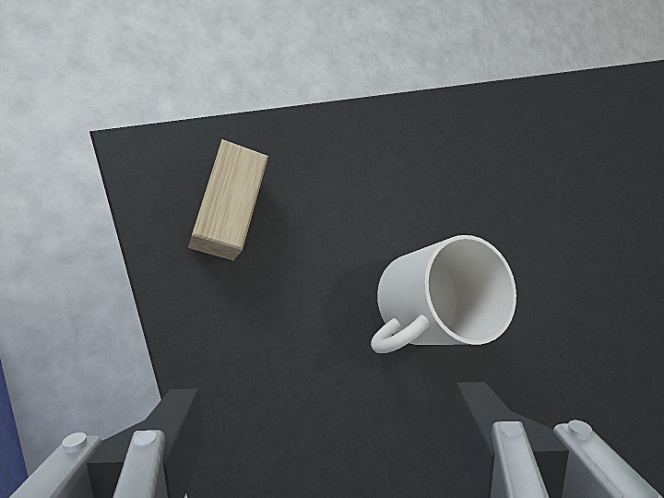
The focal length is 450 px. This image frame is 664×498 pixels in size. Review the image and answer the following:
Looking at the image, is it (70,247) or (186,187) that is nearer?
(186,187)

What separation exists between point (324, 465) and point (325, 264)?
15.6 centimetres

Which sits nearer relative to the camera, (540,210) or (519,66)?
(540,210)

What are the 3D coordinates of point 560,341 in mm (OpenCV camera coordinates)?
(228, 92, 449)

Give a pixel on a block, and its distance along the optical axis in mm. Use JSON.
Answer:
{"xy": [229, 201], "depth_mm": 313}

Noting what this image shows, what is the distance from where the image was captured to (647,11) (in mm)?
2125

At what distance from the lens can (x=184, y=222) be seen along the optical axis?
34.3 cm

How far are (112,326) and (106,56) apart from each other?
2.314 ft

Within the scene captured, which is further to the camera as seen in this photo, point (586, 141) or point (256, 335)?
point (586, 141)

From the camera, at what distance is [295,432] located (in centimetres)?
34.1

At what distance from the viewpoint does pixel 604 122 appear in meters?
0.541

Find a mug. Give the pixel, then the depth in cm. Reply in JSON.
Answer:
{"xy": [456, 294], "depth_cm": 41.2}

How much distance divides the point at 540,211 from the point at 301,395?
0.315 m

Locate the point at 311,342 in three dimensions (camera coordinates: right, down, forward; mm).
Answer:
(-17, 75, 359)

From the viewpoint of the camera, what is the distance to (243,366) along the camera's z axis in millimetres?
337

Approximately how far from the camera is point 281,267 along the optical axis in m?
0.363

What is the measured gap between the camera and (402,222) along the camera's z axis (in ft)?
1.351

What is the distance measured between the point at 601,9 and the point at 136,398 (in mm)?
2375

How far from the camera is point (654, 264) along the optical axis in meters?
0.521
